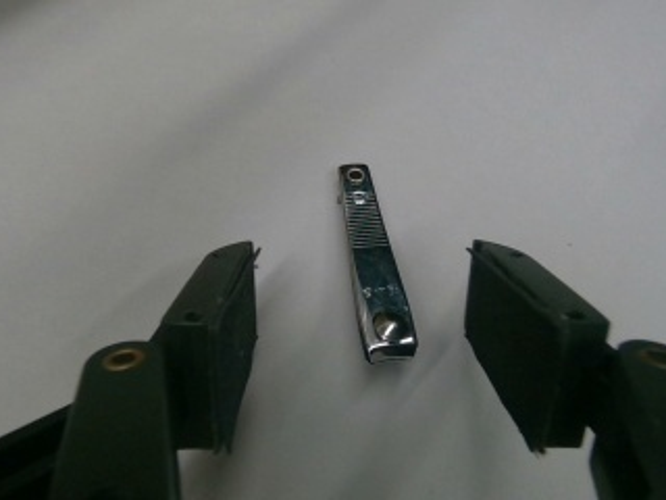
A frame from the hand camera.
From where the camera stands, is point [209, 55] or point [90, 267] closer?
Options: point [209, 55] | point [90, 267]
-> point [90, 267]
Taking depth into account, what's the distance between the small metal nail clipper near [375, 284] and point [55, 238]?
Options: 5 centimetres | 8 centimetres
-> 8 centimetres
At what distance from the camera does the small metal nail clipper near [375, 284] appear?
Options: 5 centimetres | 52 centimetres | 24 centimetres | 11 centimetres
-> 11 centimetres
So how far away from us is point [612, 173] in this picture?
Options: 14 centimetres | 8 centimetres | 27 centimetres
-> 14 centimetres
